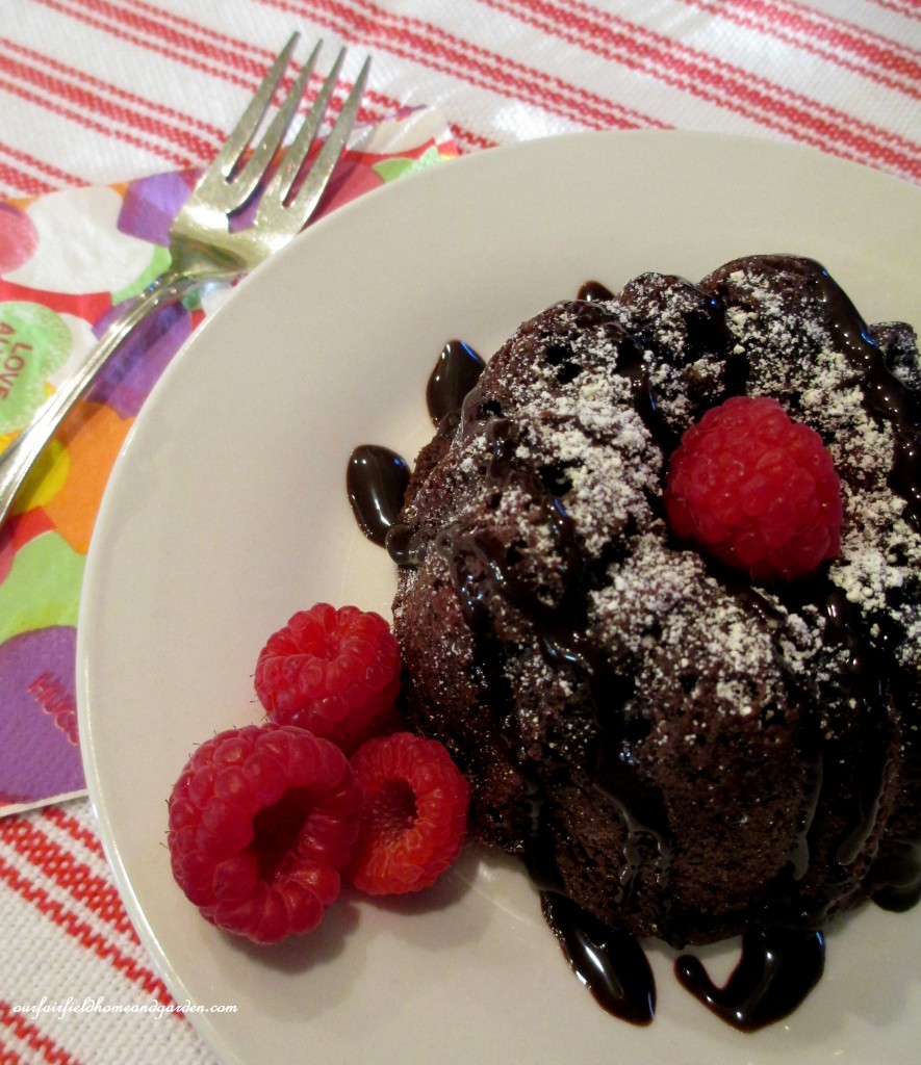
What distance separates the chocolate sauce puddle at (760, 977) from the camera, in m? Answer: 0.148
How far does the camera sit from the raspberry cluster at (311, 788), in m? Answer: 0.133
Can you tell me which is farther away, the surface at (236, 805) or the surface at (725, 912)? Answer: surface at (725, 912)
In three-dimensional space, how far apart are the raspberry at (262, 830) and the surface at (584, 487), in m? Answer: 0.049
